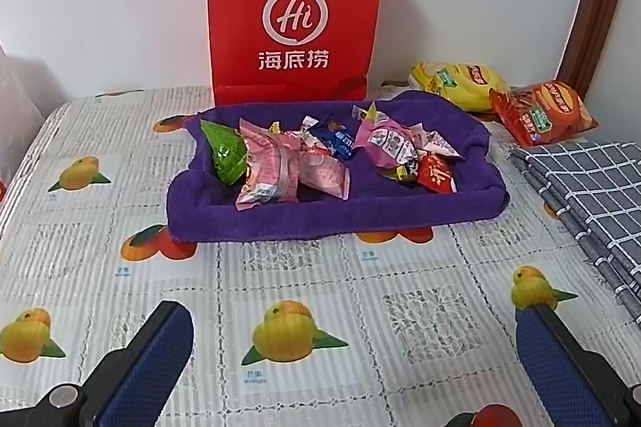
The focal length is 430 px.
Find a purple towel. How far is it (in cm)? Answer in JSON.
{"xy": [335, 210], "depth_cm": 41.9}
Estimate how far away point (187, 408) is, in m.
0.272
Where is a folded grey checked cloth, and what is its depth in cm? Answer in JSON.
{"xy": [631, 221], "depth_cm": 46.4}
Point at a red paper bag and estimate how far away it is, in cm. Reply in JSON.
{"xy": [294, 12], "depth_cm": 51.5}
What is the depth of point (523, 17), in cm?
72.8
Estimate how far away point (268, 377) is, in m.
0.303
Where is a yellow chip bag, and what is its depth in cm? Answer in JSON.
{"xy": [454, 85], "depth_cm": 65.9}
